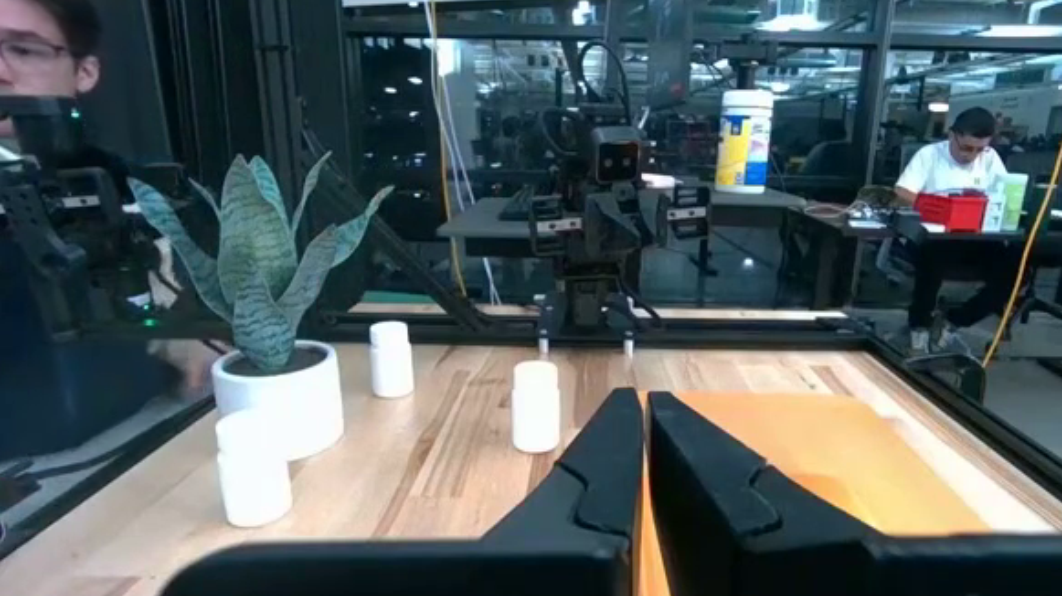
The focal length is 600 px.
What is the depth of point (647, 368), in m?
0.699
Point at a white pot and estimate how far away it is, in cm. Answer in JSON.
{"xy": [300, 397], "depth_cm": 47.9}
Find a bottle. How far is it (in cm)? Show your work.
Position in the image: (251, 463)
Opposite edges: (243, 410), (262, 525)
Size in the image = sqrt((262 - 243)**2 + (525 - 410)**2) = 117 px
Physical size ~ 8.1 cm
Depth = focal length * physical size / size in the image = 600 * 8.1 / 117 = 41.5 cm
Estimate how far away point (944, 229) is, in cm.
230.1
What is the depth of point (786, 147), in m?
3.393
